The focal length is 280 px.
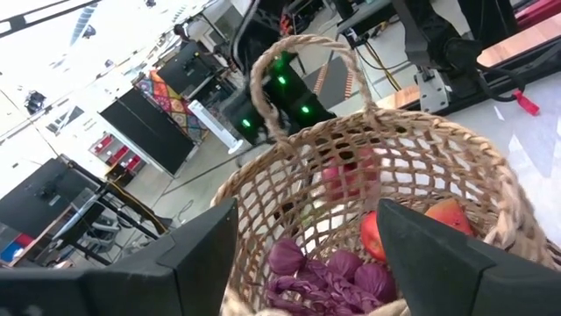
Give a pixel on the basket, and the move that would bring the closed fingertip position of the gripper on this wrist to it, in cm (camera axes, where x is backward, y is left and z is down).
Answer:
(368, 175), offset (-31.7, -11.9, 0.4)

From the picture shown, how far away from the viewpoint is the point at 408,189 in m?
0.424

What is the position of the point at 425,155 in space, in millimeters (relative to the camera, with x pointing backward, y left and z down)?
(-350, -177, -6)

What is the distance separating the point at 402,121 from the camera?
318 mm

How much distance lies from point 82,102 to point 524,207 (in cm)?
529.2

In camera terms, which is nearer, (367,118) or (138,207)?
(367,118)

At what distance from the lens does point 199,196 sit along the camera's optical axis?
3.736m

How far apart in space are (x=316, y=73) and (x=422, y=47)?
3522mm

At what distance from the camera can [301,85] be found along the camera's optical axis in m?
0.438

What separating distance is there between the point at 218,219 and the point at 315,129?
301 millimetres

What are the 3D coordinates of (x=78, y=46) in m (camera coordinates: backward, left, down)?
(-4.084, 2.975, -1.651)

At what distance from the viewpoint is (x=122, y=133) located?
449.0 cm

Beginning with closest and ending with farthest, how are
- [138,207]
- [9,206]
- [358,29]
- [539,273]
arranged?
[539,273], [358,29], [9,206], [138,207]

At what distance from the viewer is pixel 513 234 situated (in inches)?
7.20

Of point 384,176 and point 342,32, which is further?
point 342,32

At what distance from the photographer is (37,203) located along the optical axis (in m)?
2.536

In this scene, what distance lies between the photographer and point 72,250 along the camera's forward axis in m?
2.801

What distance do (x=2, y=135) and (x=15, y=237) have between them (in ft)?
7.110
